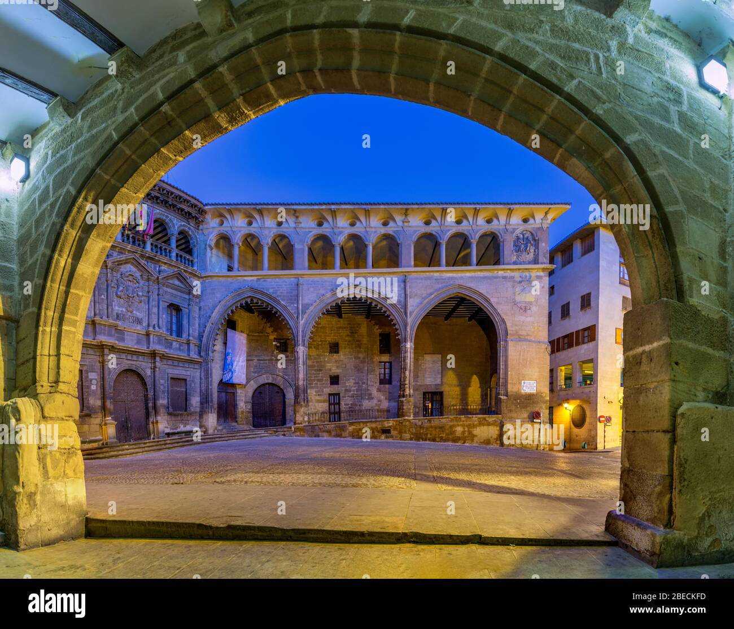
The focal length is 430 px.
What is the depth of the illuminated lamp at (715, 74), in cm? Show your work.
Edge pixels: (714, 57), (714, 93)
True size ~ 25.9 cm
Size in the image = 93 - 57 = 36 px
Distance = focal length * true size / size in the image = 430 * 25.9 / 36 = 309.4 cm
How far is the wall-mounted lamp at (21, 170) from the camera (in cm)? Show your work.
Edge pixels: (19, 154), (19, 183)
True size ~ 27.0 cm
Size in the image = 183 - 154 = 29 px
Distance = focal length * true size / size in the image = 430 * 27.0 / 29 = 400.3 cm
